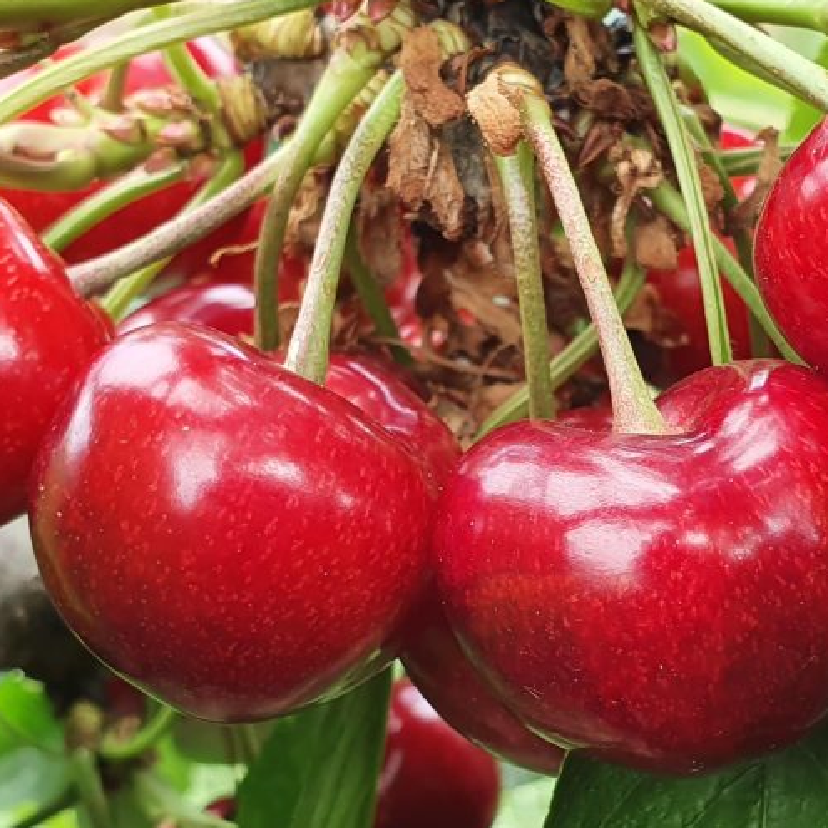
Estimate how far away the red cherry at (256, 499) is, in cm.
14.6
